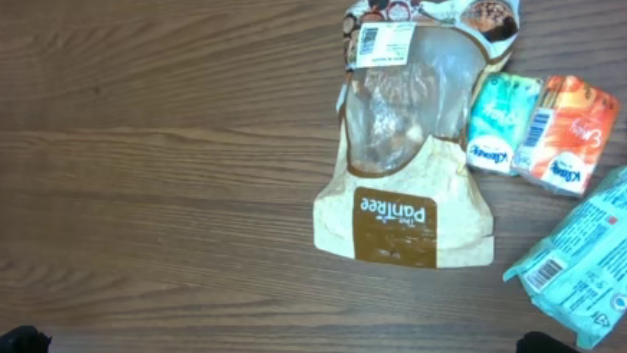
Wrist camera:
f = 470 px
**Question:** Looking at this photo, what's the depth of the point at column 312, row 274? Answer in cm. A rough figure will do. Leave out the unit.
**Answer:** 43

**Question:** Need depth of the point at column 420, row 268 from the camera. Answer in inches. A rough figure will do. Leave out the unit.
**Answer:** 16

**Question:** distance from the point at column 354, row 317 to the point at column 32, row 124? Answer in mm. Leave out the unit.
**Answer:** 453

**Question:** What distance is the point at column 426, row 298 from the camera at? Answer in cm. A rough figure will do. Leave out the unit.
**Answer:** 39

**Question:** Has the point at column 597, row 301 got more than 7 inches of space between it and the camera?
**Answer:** yes

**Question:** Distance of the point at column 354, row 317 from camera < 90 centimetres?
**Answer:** yes

